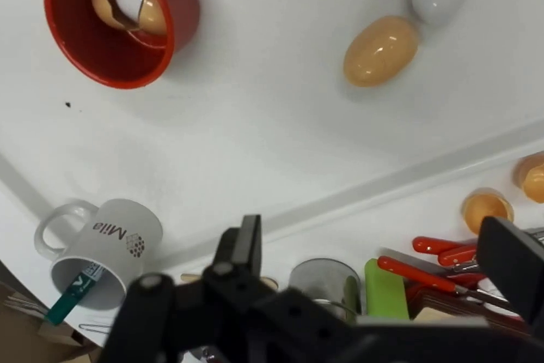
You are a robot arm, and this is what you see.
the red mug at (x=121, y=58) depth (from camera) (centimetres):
32
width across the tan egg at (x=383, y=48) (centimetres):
4
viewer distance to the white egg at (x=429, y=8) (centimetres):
29
